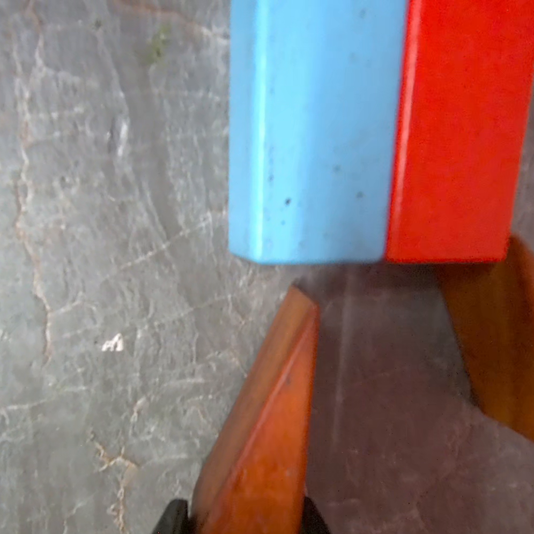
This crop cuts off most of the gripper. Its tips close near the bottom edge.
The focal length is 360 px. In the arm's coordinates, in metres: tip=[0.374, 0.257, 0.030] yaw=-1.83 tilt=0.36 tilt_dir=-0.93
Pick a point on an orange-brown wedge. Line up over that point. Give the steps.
Orange-brown wedge: pixel (533, 356)
Where the gripper would land: (235, 520)
Error right in the image ≈ 0.076 m
Error up in the image ≈ 0.041 m
Image right, in the arm's axes = (cos(yaw), sin(yaw)) = (cos(-1.83), sin(-1.83)) = (-0.256, -0.967)
Image up, in the arm's axes = (-sin(yaw), cos(yaw)) = (0.967, -0.256)
Move = error right · image right + error up · image up = 0.076 · (-0.256, -0.967) + 0.041 · (0.967, -0.256) = (0.020, -0.084) m
Target = tip + move = (0.374, 0.257) + (0.020, -0.084) = (0.394, 0.173) m
Distance to move = √(0.020² + (-0.084)²) = 0.086 m
Lined up to begin with (within 0.02 m)? 0.086 ≥ 0.02, so no
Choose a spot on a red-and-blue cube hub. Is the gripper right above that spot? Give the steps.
Red-and-blue cube hub: pixel (382, 128)
Where the gripper would land: (235, 520)
Error right in the image ≈ 0.024 m
Error up in the image ≈ 0.087 m
Image right, in the arm's axes = (cos(yaw), sin(yaw)) = (cos(-1.83), sin(-1.83)) = (-0.256, -0.967)
Image up, in the arm's axes = (-sin(yaw), cos(yaw)) = (0.967, -0.256)
Move = error right · image right + error up · image up = 0.024 · (-0.256, -0.967) + 0.087 · (0.967, -0.256) = (0.078, -0.045) m
Target = tip + move = (0.374, 0.257) + (0.078, -0.045) = (0.452, 0.212) m
Distance to move = √(0.078² + (-0.045)²) = 0.090 m
Lined up (within 0.02 m)? 0.090 ≥ 0.02, so no
